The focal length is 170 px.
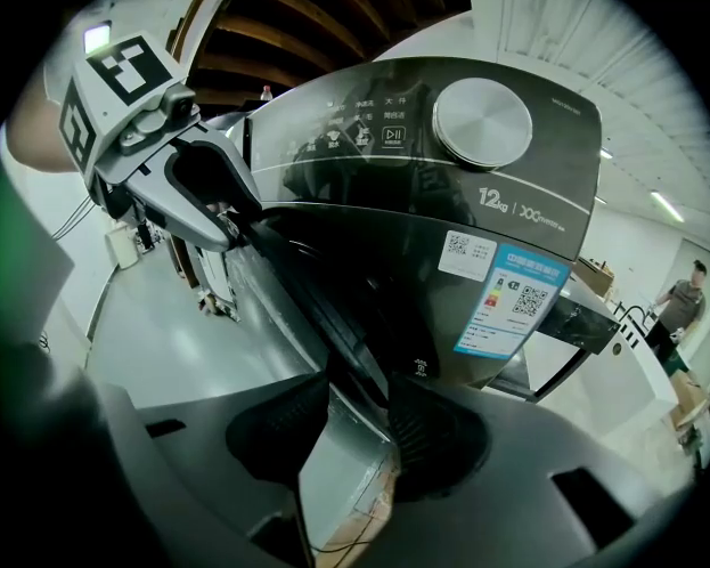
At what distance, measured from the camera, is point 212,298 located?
0.981 m

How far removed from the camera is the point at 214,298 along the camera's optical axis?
3.224 feet

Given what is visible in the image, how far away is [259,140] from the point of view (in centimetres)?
17.7

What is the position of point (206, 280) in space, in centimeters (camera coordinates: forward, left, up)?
(82.8, 86.5, 2.6)

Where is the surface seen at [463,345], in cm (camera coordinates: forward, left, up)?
(15.5, -11.2, -6.3)

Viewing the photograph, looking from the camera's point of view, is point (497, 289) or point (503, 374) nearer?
point (497, 289)

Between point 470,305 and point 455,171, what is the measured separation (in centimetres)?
11.0

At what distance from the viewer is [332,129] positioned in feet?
0.425

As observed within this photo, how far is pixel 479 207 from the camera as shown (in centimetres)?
10.3

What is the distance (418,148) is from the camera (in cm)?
10.6

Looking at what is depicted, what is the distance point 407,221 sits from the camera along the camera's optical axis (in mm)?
136

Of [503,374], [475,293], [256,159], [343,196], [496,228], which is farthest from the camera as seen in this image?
[503,374]

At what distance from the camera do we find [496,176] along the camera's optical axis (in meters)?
0.088

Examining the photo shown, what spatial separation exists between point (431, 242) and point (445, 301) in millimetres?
57

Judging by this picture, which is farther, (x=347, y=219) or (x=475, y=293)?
(x=347, y=219)

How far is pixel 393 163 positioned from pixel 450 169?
0.145 feet

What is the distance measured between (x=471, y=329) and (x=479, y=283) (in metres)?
0.048

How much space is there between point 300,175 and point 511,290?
9.20 inches

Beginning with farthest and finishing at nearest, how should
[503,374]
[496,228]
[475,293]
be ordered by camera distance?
1. [503,374]
2. [475,293]
3. [496,228]

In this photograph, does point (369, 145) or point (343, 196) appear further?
point (343, 196)

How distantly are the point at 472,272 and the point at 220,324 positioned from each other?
4.434 feet

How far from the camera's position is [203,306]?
3.388ft

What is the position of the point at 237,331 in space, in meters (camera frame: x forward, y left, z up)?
(0.952, 0.744, -0.298)
